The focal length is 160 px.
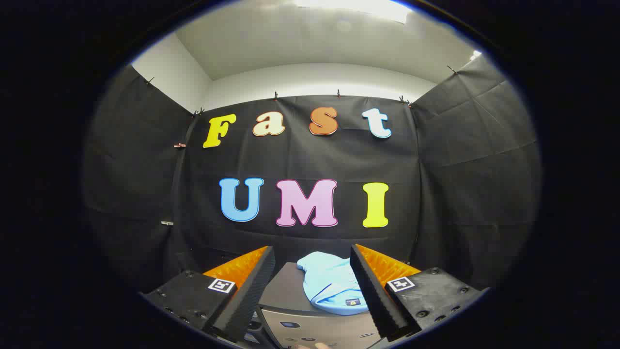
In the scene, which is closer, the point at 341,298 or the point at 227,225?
the point at 341,298

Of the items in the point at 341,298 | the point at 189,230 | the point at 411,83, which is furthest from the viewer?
the point at 411,83

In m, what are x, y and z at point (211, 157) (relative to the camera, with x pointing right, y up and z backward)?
(-0.773, 0.204, -0.995)

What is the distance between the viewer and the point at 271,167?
3.107 ft

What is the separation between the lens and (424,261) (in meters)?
0.63

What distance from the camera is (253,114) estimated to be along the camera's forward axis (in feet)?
3.52

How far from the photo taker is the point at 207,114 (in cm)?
112.4

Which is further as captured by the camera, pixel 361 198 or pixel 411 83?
pixel 411 83

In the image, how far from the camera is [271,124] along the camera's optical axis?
1035 millimetres

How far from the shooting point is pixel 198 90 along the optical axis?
1.55m

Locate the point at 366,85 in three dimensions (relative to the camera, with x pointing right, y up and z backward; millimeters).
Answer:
(621, 1326, -1503)

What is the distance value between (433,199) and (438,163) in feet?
0.79

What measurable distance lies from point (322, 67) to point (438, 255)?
2578 millimetres

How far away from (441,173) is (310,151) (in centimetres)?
80.7

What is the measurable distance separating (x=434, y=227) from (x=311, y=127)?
1035 millimetres

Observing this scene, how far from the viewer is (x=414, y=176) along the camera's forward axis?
85.2cm

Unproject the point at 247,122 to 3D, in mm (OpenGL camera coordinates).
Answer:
(-510, 512, -1055)

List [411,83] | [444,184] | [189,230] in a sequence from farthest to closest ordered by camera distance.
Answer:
1. [411,83]
2. [189,230]
3. [444,184]

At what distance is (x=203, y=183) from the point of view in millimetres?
945

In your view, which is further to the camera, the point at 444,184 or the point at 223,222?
the point at 223,222

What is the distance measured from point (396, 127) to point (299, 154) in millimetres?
703

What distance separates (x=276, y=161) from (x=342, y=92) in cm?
86.1

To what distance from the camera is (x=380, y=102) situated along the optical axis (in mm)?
1001
